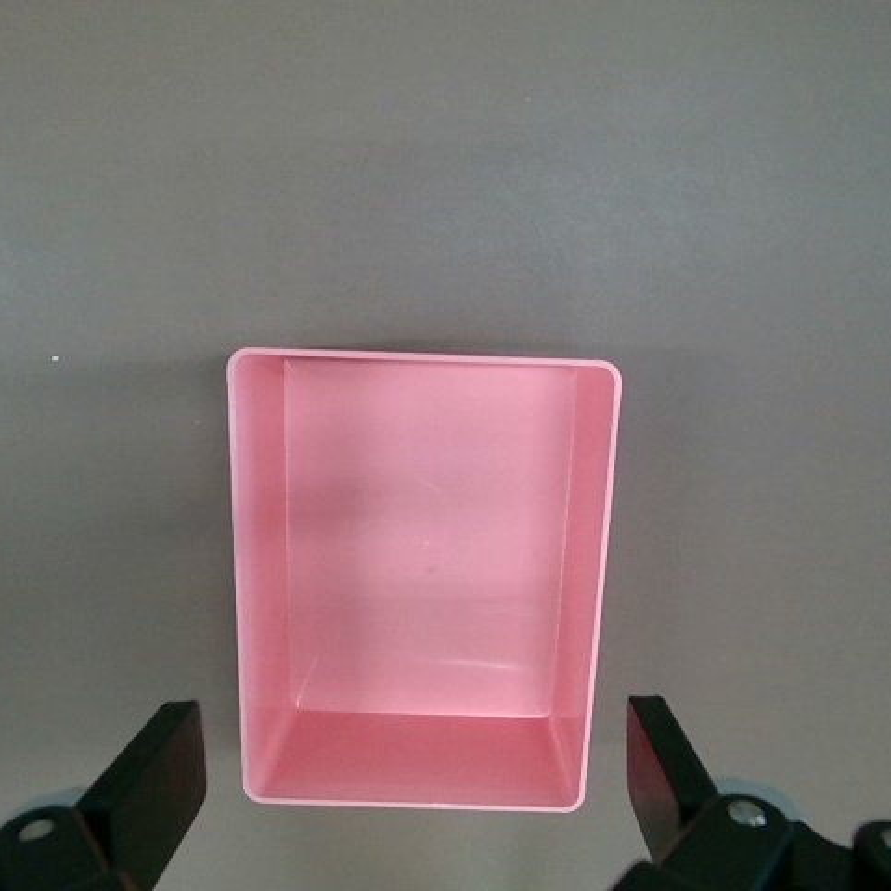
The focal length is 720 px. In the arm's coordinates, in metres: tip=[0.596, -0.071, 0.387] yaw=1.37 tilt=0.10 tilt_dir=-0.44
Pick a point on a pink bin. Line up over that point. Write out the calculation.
Pink bin: pixel (422, 539)
Spot straight below the gripper: (454, 420)
Offset right in the picture ≈ -0.028 m
Offset up in the picture ≈ -0.094 m
Picture right, in the arm's axes = (cos(yaw), sin(yaw)) = (cos(1.37), sin(1.37)) = (0.199, 0.980)
Picture up, in the arm's axes = (-sin(yaw), cos(yaw)) = (-0.980, 0.199)
Move = offset right × picture right + offset up × picture up = -0.028 × (0.199, 0.980) + (-0.094) × (-0.980, 0.199) = (0.087, -0.046) m
New position = tip + move = (0.596, -0.071) + (0.087, -0.046) = (0.683, -0.117) m
Distance to move = √(0.087² + (-0.046)²) = 0.098 m
Lined up before moving (within 0.02 m)? 0.098 ≥ 0.02, so no
